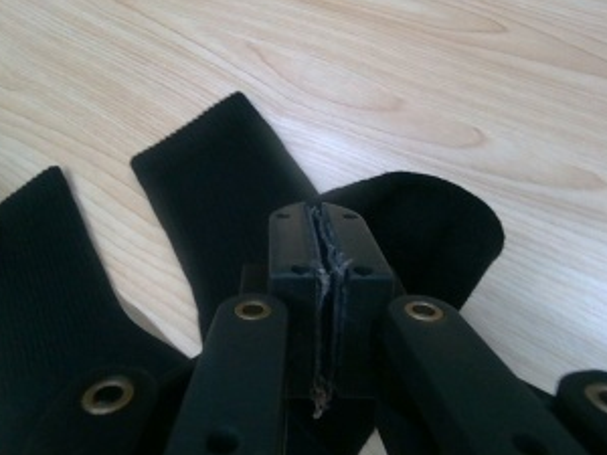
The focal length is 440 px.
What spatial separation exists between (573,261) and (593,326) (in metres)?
0.026

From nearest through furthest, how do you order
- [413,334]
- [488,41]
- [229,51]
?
[413,334]
[488,41]
[229,51]

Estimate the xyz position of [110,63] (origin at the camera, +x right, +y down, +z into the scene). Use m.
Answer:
(-0.122, -0.104, 0.267)

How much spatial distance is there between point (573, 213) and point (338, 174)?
0.100m

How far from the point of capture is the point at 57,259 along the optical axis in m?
0.215

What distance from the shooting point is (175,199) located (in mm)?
219

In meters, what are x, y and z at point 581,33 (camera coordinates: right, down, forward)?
(0.134, -0.094, 0.221)

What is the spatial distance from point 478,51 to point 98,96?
215mm

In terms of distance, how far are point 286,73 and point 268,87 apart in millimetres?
13

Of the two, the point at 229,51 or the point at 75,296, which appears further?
the point at 229,51

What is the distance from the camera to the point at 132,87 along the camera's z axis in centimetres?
25.6

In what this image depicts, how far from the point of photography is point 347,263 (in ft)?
0.264

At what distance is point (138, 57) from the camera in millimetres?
264

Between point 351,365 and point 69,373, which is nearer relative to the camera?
point 351,365

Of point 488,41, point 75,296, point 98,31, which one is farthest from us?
point 98,31

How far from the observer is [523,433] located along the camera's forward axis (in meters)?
0.050

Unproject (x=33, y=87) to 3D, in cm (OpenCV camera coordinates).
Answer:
(-17.5, -9.1, 27.0)

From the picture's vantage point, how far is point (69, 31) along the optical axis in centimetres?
28.4

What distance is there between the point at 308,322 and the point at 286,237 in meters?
0.019

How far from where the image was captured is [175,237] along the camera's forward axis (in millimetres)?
212

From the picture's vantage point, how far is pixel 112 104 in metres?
0.254

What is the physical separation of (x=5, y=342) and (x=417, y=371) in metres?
0.218
